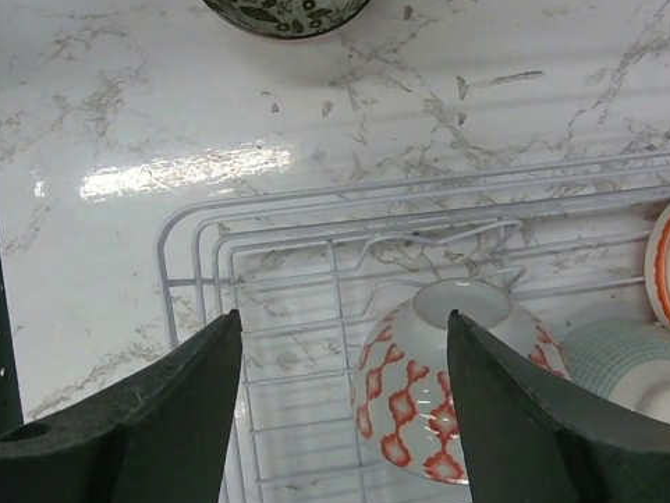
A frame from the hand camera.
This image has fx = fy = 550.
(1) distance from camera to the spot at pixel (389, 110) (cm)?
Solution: About 36.0 centimeters
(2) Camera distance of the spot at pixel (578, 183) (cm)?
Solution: About 36.6 centimeters
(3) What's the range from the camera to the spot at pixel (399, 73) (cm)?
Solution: About 36.1 centimeters
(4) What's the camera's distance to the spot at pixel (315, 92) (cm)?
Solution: About 35.8 centimeters
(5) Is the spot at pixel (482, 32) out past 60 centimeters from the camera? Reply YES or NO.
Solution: NO
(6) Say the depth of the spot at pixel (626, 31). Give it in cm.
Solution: About 37.1 centimeters
